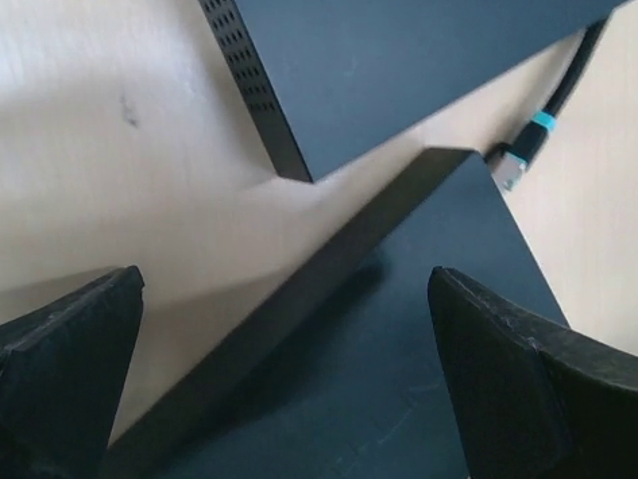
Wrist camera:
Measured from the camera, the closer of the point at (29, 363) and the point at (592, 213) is the point at (29, 363).
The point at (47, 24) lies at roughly 128 mm from the camera.
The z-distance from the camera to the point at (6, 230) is 133 mm.
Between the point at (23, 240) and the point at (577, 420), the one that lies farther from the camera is the point at (23, 240).
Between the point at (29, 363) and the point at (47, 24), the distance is 87 mm.
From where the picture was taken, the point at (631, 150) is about 243 mm away.
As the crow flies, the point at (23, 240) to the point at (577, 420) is 131 mm.
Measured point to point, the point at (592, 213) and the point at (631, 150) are 36 mm apart.
